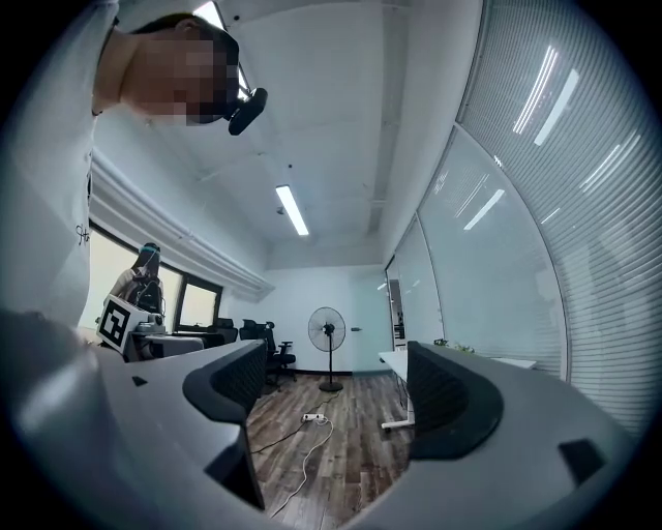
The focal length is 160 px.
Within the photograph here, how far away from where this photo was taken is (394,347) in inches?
116.34

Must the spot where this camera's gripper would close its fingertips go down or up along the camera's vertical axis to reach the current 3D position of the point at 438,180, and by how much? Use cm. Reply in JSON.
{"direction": "up", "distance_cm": 86.6}

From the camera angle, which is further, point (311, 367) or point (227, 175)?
point (311, 367)

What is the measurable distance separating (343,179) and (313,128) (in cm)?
100.1

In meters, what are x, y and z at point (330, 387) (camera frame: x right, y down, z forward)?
(-0.032, 2.025, 2.254)

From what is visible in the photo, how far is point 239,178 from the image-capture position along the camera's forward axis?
2.210 metres

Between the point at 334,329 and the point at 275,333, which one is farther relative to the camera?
the point at 275,333

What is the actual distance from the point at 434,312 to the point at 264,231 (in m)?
3.829

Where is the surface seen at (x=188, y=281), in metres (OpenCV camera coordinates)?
(-2.404, 0.234, 2.078)

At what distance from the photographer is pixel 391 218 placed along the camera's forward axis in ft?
8.948

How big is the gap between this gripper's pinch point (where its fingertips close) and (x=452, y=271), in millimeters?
1480

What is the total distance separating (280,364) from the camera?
2.467 meters

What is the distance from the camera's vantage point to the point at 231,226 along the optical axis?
2.732m

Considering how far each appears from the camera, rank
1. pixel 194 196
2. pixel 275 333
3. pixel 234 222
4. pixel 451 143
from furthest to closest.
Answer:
pixel 275 333 → pixel 234 222 → pixel 194 196 → pixel 451 143

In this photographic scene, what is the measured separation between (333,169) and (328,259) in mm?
2110

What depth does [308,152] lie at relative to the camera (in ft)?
6.594

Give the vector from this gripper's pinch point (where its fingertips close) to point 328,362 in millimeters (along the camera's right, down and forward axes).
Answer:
(-76, 1953, 2880)

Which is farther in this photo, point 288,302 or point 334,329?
point 288,302

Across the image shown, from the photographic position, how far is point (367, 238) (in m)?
4.019

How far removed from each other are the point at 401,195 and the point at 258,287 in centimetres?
364.4

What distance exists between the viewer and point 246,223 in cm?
320.9

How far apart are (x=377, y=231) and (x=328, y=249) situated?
1396mm

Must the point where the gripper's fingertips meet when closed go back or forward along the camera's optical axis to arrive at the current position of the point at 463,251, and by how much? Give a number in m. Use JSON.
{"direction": "forward", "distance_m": 0.886}

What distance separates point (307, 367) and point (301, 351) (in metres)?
0.380

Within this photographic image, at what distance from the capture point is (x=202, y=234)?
205.5 centimetres

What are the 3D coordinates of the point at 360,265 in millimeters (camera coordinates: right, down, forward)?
(676, -37, 3730)

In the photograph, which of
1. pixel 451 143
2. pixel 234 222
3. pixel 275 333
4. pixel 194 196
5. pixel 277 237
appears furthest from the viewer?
pixel 277 237
